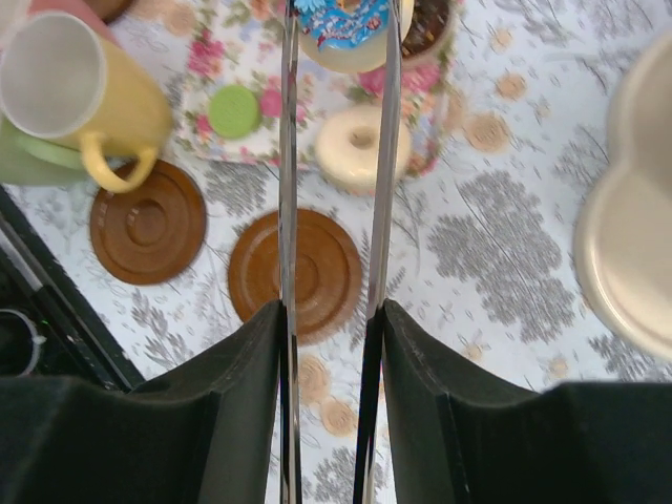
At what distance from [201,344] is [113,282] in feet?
0.328

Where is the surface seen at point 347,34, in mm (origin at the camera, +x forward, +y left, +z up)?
(196, -5, 107)

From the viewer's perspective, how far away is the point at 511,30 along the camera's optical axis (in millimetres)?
309

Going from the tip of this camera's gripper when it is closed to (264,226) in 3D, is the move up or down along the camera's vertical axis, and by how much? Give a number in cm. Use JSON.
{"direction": "up", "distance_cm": 4.3}

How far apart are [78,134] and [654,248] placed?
39.7cm

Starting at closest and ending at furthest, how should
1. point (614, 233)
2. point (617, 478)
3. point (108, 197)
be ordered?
1. point (617, 478)
2. point (614, 233)
3. point (108, 197)

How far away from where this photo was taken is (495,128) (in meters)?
0.310

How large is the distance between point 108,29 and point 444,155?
294 millimetres

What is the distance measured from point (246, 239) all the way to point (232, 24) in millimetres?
186

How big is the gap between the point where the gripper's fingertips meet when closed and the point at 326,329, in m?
0.176

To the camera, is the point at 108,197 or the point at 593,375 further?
the point at 108,197

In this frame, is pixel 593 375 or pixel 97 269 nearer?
pixel 593 375

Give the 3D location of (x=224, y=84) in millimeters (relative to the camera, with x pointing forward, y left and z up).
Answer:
(349, 95, 146)

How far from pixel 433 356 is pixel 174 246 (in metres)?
0.302

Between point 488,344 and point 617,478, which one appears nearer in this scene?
point 617,478

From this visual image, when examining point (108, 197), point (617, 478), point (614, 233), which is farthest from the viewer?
point (108, 197)

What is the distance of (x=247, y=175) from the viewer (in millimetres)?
346

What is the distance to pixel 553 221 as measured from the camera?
30.1 cm

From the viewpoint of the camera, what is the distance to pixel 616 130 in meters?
0.287

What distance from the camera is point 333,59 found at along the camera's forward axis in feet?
0.690

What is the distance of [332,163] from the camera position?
282 mm

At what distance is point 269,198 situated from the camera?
0.342 m

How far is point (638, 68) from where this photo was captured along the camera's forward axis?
11.00 inches

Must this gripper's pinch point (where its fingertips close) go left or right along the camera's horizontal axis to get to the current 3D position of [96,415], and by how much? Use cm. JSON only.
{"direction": "left", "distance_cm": 2.1}

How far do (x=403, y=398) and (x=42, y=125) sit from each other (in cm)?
30.6

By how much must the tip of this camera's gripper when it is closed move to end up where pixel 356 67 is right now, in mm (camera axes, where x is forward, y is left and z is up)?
(70, -12, 120)

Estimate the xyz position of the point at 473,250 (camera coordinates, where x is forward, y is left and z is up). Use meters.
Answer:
(0.312, -0.103, 0.005)
